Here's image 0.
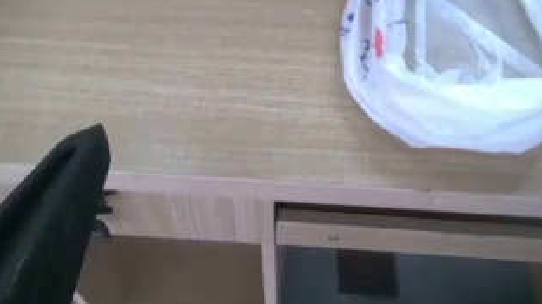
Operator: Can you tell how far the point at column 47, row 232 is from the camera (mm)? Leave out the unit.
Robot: 98
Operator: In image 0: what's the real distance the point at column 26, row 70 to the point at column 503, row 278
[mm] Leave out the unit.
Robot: 931
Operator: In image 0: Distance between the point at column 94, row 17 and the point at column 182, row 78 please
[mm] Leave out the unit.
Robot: 111
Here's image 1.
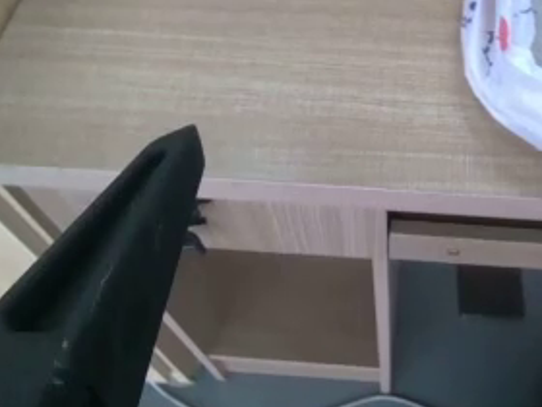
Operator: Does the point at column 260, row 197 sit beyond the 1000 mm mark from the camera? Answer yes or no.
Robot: no
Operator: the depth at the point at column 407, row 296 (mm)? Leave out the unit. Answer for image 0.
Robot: 1063
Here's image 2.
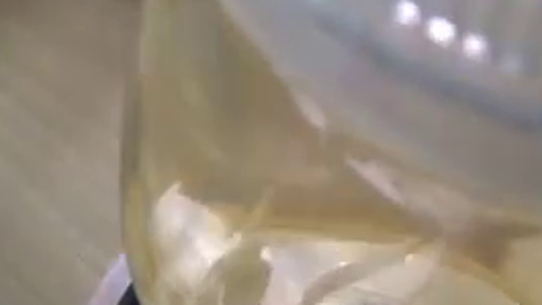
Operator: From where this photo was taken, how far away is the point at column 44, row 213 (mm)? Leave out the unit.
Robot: 553
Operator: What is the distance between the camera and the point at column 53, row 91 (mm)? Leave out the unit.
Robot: 619
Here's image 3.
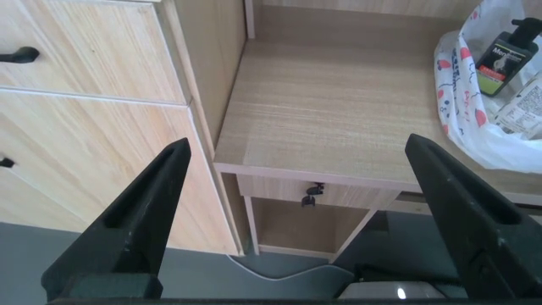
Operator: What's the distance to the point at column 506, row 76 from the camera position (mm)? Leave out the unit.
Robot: 471
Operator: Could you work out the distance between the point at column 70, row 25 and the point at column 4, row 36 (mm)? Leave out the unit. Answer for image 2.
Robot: 72
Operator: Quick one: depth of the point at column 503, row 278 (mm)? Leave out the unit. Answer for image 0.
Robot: 1080
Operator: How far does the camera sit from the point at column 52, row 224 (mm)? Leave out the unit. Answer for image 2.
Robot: 544
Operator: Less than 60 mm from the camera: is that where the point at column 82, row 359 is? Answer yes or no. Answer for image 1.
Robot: no
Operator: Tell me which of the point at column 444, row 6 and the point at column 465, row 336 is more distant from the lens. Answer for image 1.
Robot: point at column 465, row 336
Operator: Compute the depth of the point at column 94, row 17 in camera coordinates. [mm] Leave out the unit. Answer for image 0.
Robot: 515
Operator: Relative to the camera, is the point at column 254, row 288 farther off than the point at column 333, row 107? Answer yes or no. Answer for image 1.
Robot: yes
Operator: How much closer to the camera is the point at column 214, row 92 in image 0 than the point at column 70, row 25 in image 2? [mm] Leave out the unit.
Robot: 189
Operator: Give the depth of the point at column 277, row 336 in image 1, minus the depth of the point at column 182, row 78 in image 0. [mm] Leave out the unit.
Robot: 492
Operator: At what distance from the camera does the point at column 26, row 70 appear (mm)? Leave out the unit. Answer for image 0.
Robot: 480
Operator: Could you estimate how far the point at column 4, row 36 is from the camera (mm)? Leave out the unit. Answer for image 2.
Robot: 682
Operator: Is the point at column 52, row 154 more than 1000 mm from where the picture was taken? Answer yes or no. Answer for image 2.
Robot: no
